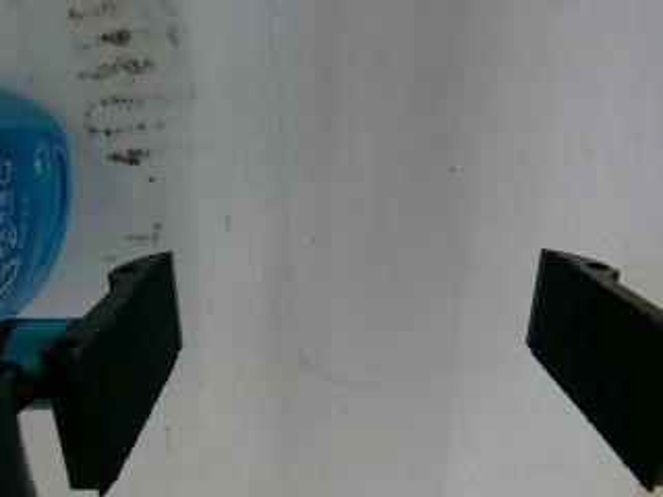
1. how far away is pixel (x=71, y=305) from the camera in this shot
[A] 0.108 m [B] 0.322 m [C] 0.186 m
C
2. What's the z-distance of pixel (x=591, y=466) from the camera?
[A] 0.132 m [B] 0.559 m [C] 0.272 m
C
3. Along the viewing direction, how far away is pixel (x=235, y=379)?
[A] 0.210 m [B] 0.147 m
A
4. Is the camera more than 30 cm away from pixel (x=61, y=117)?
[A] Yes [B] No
B
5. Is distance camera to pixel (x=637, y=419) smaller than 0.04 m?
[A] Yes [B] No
B
